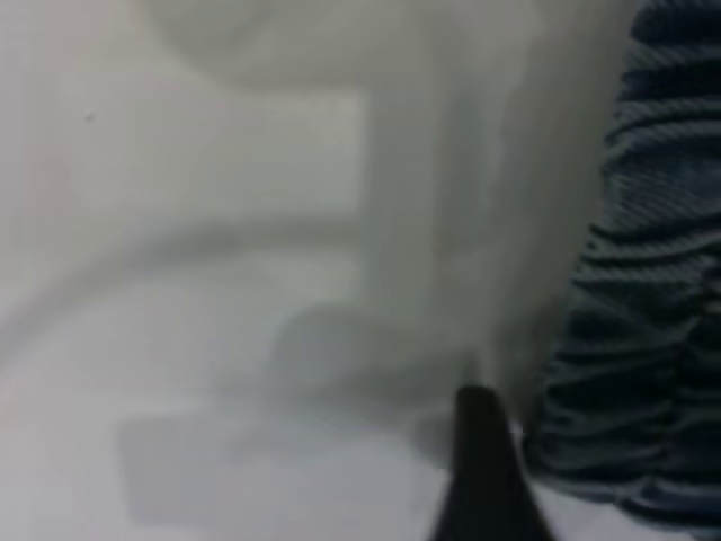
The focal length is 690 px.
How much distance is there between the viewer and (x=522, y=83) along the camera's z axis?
113 millimetres

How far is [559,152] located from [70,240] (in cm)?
8.4

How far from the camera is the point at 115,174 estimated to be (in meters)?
0.12

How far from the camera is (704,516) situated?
0.12m

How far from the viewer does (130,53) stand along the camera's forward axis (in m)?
0.11

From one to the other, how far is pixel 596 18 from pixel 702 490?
0.270 ft

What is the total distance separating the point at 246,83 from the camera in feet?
0.37

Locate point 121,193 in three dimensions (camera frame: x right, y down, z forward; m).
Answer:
(-0.041, -0.014, 0.116)

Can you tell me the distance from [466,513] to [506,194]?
0.06 metres

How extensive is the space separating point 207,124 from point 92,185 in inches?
0.87

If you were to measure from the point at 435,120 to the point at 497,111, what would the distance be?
0.01 metres

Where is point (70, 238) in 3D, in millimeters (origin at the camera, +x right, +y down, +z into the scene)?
(-51, -7, 119)

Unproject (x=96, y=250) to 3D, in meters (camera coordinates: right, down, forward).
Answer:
(-0.047, -0.005, 0.119)

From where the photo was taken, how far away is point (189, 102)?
0.11m

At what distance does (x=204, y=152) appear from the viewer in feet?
0.38

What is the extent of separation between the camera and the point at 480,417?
0.11 metres

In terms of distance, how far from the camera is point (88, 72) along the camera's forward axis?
112 mm

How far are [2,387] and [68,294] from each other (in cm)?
2.2
